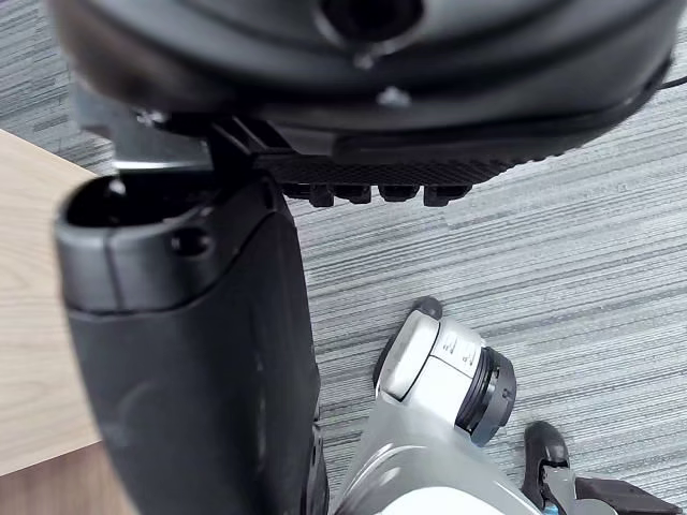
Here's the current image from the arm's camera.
Question: How much more distant from the viewpoint is pixel x=546, y=293 than pixel x=23, y=217? A rough figure will do.
Answer: 15 cm

Question: Judging by depth only, is pixel x=317, y=384 nearer to the viewer than pixel x=83, y=442?
Answer: yes

Question: Distance from camera to pixel x=26, y=285: does it exceed 100 cm?
Answer: no

Question: How far away does pixel x=298, y=364 sit from the point where this was shot? A rough figure will do.
Answer: 8 cm

Question: Camera-to-pixel x=550, y=380 range? A rough figure will do.
Answer: 56 cm

